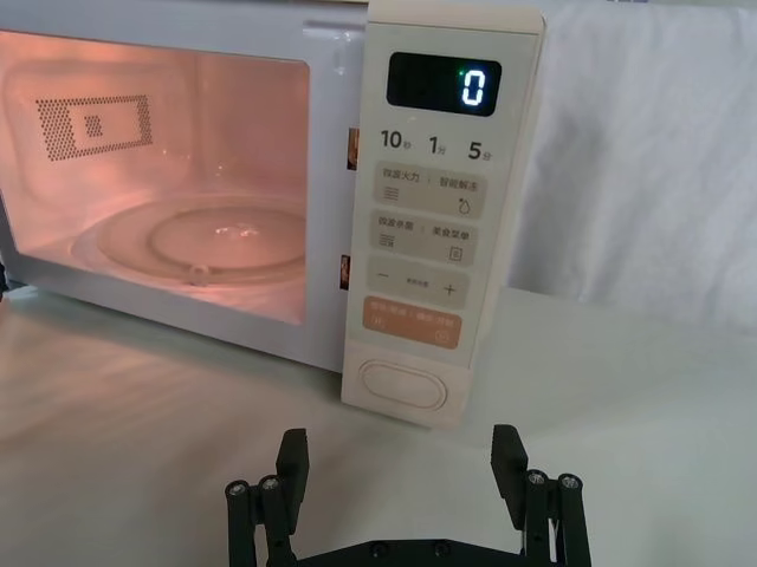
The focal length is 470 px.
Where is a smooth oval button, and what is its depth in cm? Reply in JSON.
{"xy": [408, 386], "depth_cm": 29.1}
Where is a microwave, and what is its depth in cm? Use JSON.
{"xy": [185, 138], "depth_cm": 56.2}
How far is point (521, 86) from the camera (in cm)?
20.7
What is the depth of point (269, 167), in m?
0.584
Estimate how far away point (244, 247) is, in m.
0.440
